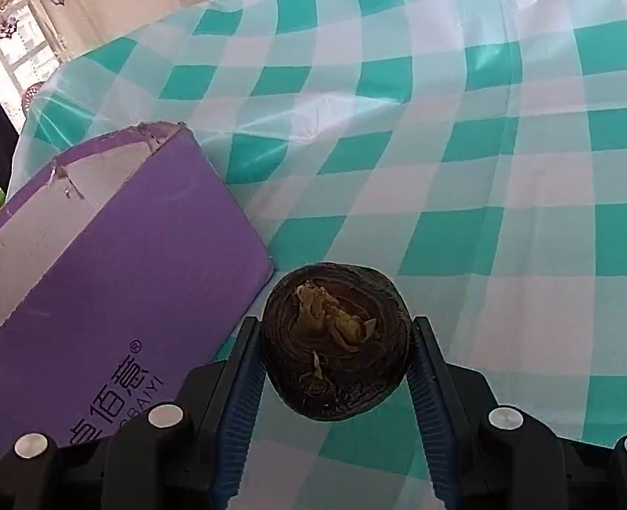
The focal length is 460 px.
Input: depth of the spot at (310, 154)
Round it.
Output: 43 cm
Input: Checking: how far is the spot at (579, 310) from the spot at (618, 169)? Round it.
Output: 12 cm
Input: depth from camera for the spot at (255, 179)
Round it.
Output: 44 cm
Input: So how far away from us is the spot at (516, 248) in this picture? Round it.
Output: 24 cm
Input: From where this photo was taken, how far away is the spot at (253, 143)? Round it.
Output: 45 cm
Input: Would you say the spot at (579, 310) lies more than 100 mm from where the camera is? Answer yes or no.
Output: Yes
